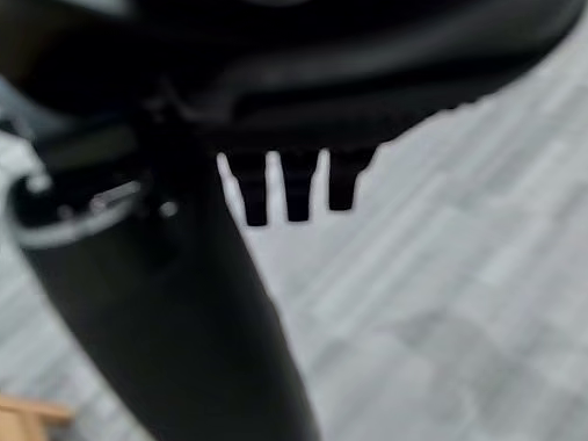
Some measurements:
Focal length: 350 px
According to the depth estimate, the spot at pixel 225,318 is 7.9 centimeters from the camera.
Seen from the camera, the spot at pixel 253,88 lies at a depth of 5.6 centimeters.
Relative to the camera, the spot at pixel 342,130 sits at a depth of 7.0 centimeters.
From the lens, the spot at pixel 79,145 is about 6.2 centimeters away.
